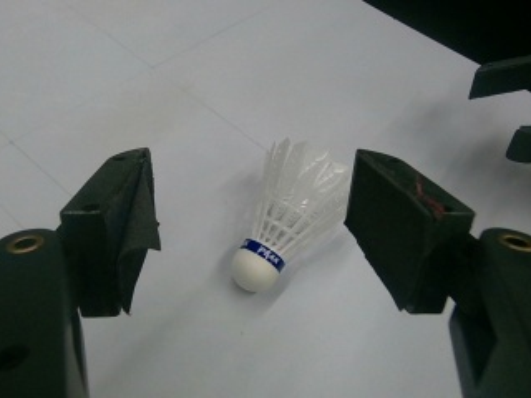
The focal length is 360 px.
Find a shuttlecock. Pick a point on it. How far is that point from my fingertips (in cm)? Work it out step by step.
Where the fingertips would meet: at (250, 183), depth ≈ 10.8 cm
Shuttlecock: at (292, 209), depth ≈ 18.9 cm
Ahead = object depth − fingertip depth = 18.9 − 10.8 = 8.1 cm
Right of the fingertips ≈ 2.6 cm
Down from the fingertips ≈ 1.0 cm
Total distance = √(ahead² + right² + down²) = √(8.1² + 2.6² + 1.0²) = 8.6 cm
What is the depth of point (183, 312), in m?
0.186
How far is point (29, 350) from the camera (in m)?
0.051
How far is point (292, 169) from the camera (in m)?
0.191
